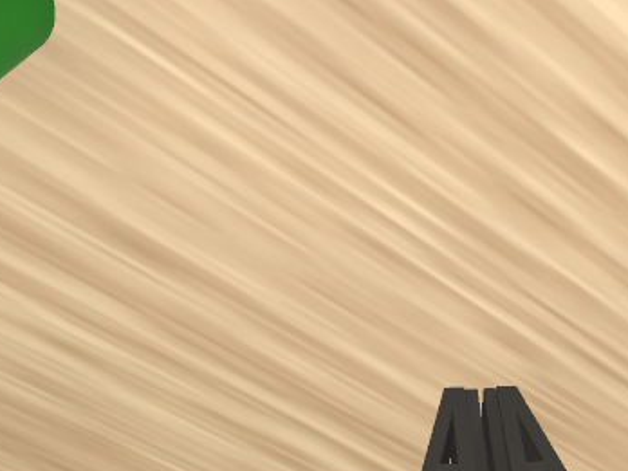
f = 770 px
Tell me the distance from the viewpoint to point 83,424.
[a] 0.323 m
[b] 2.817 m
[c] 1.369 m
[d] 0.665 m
[a]
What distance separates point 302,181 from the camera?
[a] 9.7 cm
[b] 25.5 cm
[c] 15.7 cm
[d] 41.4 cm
[b]
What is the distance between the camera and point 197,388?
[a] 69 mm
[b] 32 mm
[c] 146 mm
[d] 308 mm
[d]
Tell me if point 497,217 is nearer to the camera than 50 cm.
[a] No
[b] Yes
[b]
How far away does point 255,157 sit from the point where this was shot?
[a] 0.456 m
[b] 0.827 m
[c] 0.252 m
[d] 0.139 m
[c]
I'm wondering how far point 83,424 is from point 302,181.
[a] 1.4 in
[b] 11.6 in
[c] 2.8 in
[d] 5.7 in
[d]
